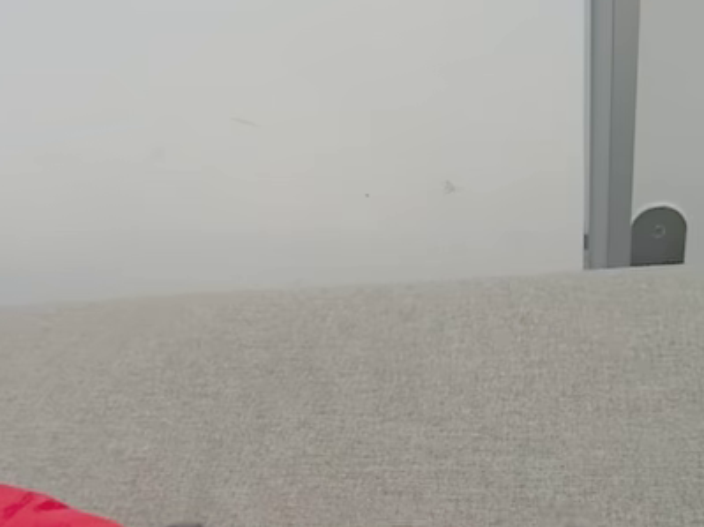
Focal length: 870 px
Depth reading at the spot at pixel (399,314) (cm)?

45.6

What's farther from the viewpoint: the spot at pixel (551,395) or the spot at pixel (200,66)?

spot at pixel (200,66)

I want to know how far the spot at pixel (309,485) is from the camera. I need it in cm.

34.0

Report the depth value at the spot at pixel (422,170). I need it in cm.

68.6

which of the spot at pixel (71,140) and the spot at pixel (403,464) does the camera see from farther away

spot at pixel (71,140)

